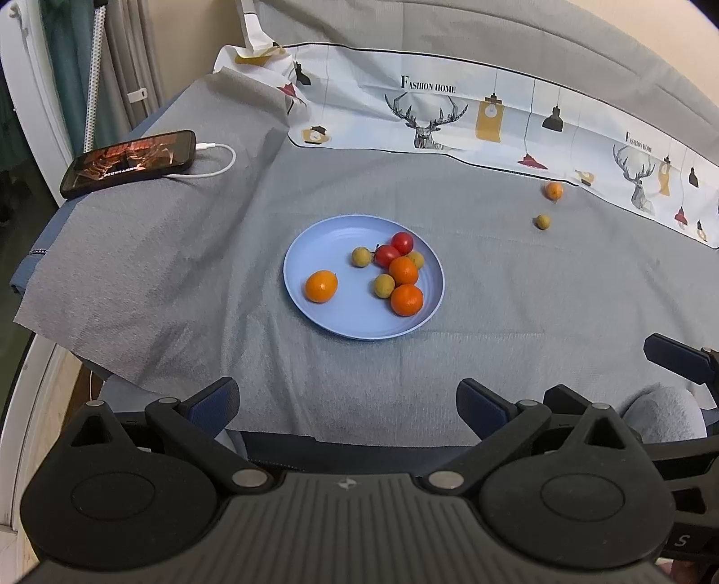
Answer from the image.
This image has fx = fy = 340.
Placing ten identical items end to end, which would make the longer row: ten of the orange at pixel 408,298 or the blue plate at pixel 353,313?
the blue plate

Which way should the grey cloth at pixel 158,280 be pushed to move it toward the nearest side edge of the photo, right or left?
left

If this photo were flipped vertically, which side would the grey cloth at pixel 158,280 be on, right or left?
left

